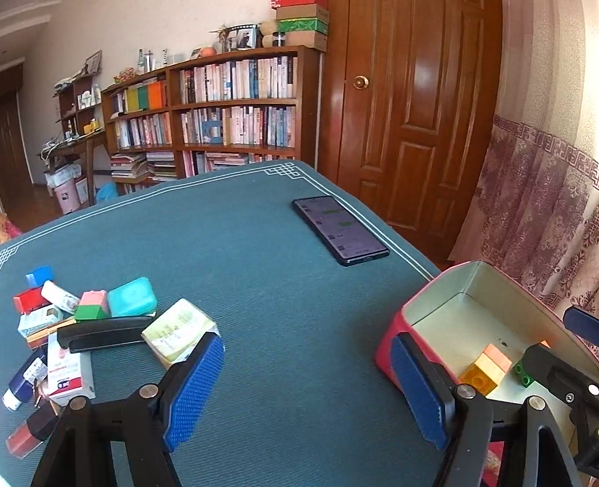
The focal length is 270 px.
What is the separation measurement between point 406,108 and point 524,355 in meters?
1.225

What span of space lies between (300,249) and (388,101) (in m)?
1.121

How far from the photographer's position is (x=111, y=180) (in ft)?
6.091

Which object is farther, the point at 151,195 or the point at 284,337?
the point at 151,195

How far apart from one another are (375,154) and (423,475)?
1.351m

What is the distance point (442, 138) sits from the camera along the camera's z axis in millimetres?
1115

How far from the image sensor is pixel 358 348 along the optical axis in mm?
233

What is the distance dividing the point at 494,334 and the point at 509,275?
1.592ft

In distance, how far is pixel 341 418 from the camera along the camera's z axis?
7.03 inches

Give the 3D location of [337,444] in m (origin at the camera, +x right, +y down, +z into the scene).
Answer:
(0.028, 0.150, 0.161)

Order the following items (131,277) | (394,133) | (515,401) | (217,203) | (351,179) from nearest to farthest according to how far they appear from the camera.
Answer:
(515,401), (131,277), (217,203), (394,133), (351,179)

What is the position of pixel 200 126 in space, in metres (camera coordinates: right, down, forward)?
(-0.566, -0.682, 1.380)

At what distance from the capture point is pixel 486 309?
0.273 m

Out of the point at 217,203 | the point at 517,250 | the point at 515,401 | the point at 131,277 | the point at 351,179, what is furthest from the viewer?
the point at 351,179

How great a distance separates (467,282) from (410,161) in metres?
1.110

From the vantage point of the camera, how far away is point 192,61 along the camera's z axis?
3.705 feet

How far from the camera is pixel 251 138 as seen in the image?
1.325 m

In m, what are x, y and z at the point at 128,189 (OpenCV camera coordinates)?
(-1.350, -0.452, 1.805)

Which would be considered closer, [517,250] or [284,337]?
[284,337]

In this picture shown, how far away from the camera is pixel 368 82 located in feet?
3.613

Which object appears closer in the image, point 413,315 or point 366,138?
point 413,315

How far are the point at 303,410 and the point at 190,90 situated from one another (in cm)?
163.1

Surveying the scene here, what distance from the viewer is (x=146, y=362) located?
20.6 centimetres
